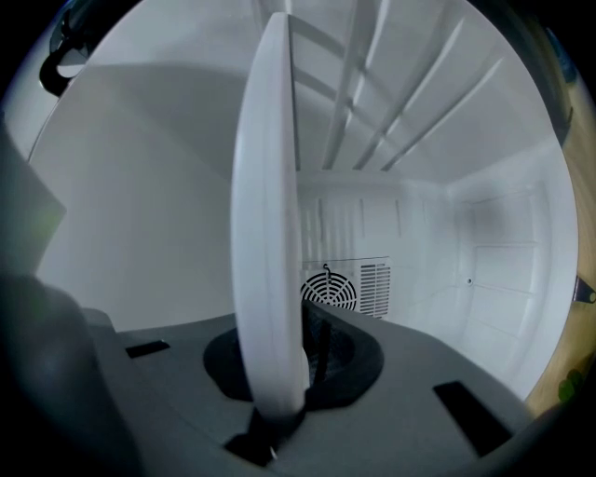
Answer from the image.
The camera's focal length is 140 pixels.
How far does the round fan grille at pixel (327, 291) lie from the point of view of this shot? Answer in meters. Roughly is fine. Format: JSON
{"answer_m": 0.18}
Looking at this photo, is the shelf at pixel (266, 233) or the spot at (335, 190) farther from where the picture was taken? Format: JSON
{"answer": "spot at (335, 190)"}
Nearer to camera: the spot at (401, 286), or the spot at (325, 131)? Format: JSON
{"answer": "spot at (325, 131)"}
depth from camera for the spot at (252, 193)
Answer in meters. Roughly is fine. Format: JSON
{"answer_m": 0.06}
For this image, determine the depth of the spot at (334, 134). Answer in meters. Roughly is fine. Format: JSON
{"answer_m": 0.10}
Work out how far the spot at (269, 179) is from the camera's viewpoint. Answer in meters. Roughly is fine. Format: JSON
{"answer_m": 0.06}
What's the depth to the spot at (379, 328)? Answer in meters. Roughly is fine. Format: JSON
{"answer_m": 0.06}
